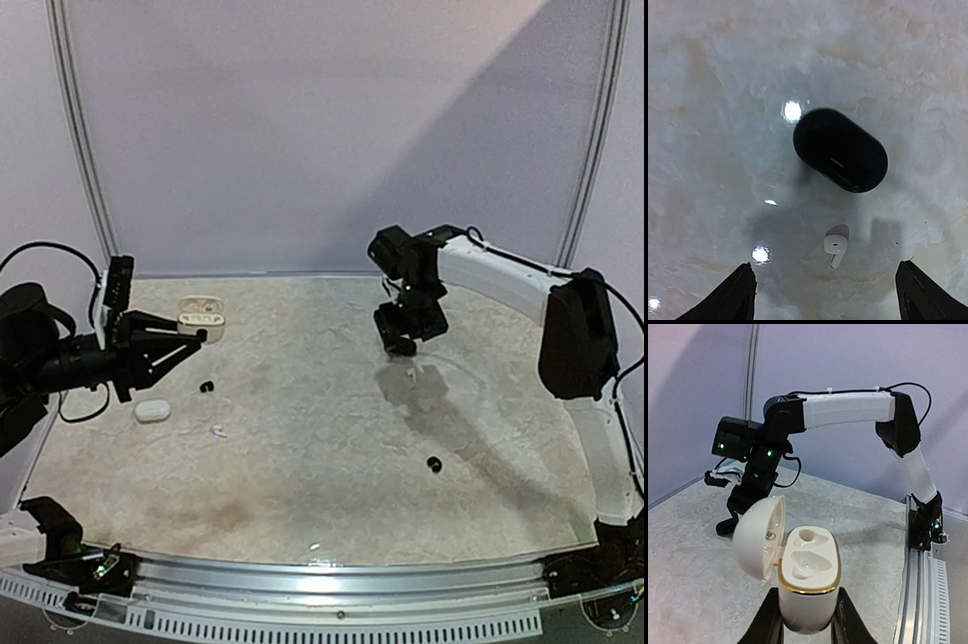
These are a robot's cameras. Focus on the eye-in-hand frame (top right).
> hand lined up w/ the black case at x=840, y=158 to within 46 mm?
yes
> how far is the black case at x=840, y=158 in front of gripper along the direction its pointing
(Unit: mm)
63 mm
